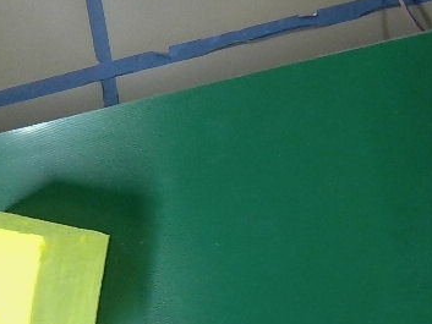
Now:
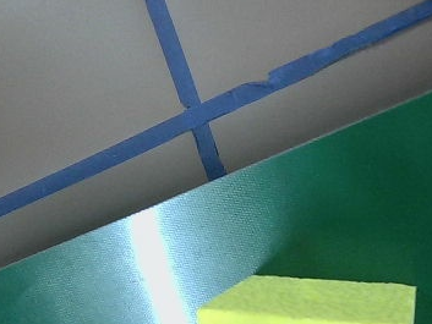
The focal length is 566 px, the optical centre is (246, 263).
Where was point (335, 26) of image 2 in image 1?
[225, 21]
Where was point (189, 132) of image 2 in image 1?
[98, 82]
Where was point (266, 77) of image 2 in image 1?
[166, 50]
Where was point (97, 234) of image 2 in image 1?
[2, 136]
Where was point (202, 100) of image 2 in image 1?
[113, 58]
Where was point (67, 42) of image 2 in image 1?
out of view
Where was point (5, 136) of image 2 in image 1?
out of view
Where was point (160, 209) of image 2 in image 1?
[57, 124]
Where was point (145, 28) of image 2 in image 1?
out of view
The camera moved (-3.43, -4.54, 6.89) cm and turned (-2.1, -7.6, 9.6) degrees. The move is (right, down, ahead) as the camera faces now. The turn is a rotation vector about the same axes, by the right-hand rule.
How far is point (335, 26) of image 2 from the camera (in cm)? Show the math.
Same point in image 1: (225, 21)
Lens distortion: small
Corrected for the turn = (225, 21) rotated by (2.1, 7.6, -9.6) degrees = (258, -3)
Shift in x = 258 - 335 = -77 px
Pixels from centre = 258 - 246 = 12 px
Depth = (focal length * move right - pixels from centre * move ahead) / shift = (566 * (-3.43) - 12 * 6.89) / (-77) = (-1941.38 - 82.68) / (-77) = -2024.06 / (-77) = 26.3 cm
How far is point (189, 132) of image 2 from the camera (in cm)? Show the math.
Same point in image 1: (98, 82)
Lens distortion: small
Corrected for the turn = (98, 82) rotated by (2.1, 7.6, -9.6) degrees = (145, 85)
Shift in y = 85 - 132 = -47 px
Pixels from centre = 85 - 263 = -178 px
Depth = (focal length * move down - pixels from centre * move ahead) / shift = (566 * (-4.54) - (-178) * 6.89) / (-47) = (-2569.64 - (-1226.42)) / (-47) = -1343.22 / (-47) = 28.6 cm
